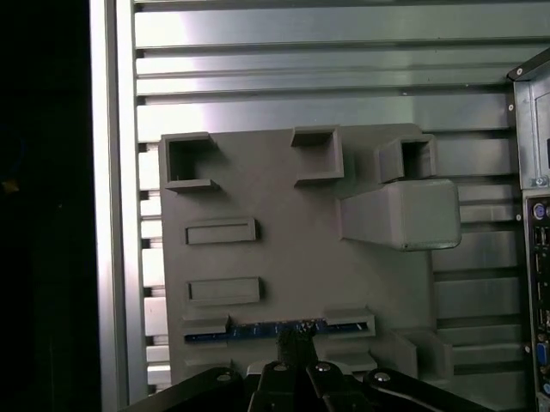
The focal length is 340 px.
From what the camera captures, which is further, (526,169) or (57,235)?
(57,235)

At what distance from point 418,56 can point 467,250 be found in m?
0.17

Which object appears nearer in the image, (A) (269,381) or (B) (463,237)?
(A) (269,381)

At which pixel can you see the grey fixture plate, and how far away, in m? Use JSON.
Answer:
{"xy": [284, 232], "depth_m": 0.274}

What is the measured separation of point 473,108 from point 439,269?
0.14 metres

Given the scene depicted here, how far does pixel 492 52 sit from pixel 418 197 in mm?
241

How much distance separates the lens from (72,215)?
1.06 meters

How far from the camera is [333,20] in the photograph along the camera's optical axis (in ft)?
0.95

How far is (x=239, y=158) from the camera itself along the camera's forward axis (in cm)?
27.6

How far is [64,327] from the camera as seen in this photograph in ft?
3.41

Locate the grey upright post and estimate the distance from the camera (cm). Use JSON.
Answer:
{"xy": [400, 215], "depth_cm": 13.9}

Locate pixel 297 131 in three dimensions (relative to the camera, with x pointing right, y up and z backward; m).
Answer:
(0.017, 0.056, -0.240)

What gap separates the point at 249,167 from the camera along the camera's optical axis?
27.5cm

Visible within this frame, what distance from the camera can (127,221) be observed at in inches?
10.99

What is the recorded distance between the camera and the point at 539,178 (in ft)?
0.89

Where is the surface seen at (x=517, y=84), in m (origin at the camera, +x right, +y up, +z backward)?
(0.204, 0.105, -0.281)

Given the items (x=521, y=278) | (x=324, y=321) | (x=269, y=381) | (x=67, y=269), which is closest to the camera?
(x=269, y=381)

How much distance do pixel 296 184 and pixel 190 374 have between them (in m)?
0.17

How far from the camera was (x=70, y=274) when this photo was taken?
3.441ft
